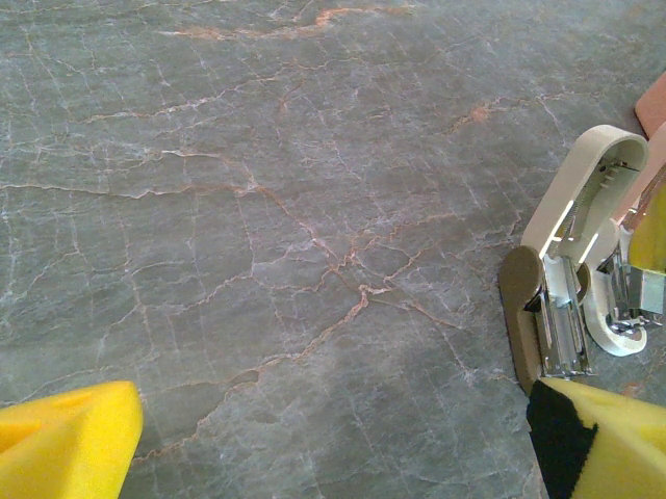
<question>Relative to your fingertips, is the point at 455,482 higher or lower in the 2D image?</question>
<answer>lower</answer>
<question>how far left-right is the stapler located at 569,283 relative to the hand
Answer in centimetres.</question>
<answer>right: 10.1</answer>
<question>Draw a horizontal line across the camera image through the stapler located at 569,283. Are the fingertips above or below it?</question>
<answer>below</answer>
